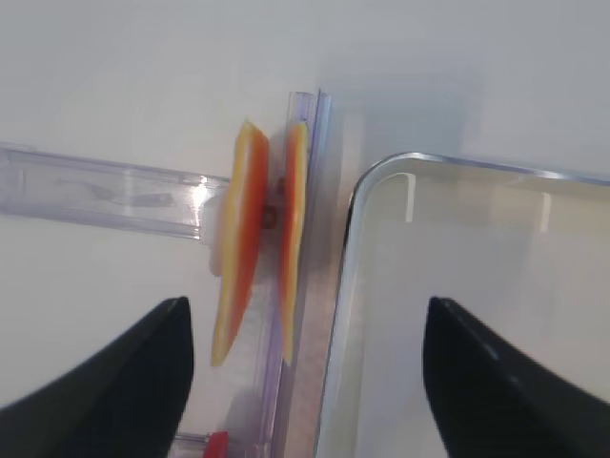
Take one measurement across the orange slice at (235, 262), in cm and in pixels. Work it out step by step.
Physical size ≈ 8.2 cm
Opposite edges: (224, 359), (252, 125)
Apparent size = √((252 - 224)² + (359 - 125)²) = 236 px
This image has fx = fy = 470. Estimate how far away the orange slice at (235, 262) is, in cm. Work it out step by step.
Distance from the camera = focal length · physical size / apparent size = 470 · 8.2 / 236 = 16.3 cm
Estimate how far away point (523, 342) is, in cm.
26.4
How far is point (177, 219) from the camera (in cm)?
25.5
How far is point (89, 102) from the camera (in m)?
0.249
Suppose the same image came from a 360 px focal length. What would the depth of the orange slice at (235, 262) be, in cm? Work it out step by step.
Distance from the camera = focal length · physical size / apparent size = 360 · 8.2 / 236 = 12.5 cm
